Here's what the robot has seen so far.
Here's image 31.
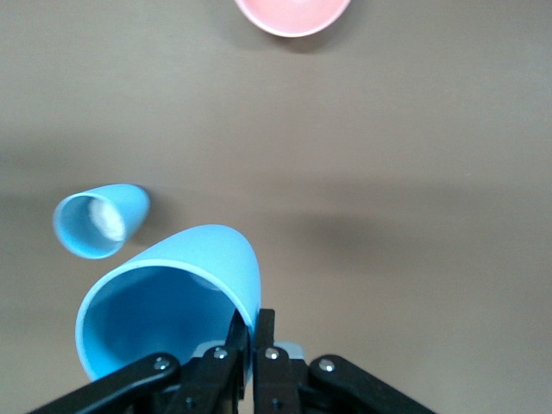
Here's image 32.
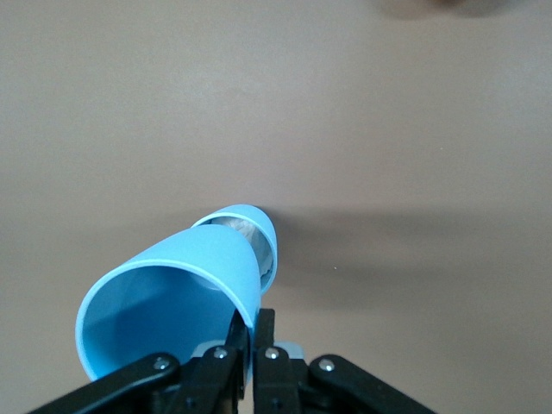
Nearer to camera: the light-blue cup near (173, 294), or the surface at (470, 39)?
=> the light-blue cup near (173, 294)
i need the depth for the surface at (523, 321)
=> roughly 37.0 centimetres
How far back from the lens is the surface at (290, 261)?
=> roughly 37.1 centimetres
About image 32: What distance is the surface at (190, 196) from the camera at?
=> roughly 36.3 centimetres
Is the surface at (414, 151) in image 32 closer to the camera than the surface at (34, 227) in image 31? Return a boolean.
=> true
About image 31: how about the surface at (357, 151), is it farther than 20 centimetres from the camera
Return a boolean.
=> true
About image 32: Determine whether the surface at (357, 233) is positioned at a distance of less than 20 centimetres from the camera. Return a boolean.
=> false
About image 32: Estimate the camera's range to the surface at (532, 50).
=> roughly 32.0 centimetres
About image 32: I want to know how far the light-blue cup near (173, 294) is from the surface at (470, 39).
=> roughly 35.3 centimetres
